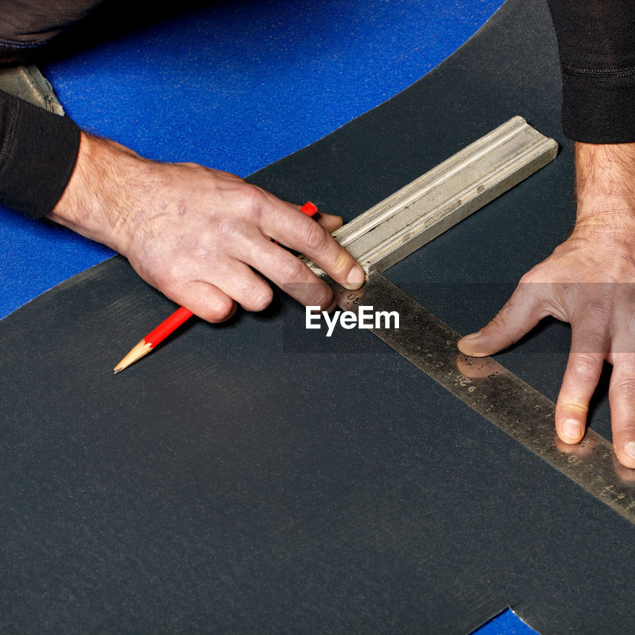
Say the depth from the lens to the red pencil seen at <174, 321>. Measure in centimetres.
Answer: 86.5
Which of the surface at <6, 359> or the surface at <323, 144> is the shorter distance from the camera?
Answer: surface at <6, 359>
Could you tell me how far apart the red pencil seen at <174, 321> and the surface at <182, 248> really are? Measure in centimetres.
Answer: 5.1
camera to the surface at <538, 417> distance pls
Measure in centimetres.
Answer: 82.9
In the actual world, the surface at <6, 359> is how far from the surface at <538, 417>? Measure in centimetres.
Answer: 36.4
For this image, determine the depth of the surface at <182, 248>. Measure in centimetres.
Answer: 85.3
